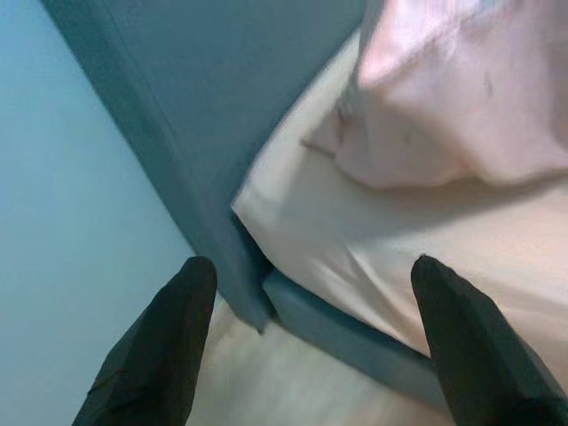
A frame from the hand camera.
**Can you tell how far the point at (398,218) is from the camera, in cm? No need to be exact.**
35 centimeters.

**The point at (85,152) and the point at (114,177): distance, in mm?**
50 millimeters.

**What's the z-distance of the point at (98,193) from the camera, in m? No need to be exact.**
0.44 meters.

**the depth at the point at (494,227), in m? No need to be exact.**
0.33 meters.

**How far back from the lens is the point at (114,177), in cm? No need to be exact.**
45 centimeters.

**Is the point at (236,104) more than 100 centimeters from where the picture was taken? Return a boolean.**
False

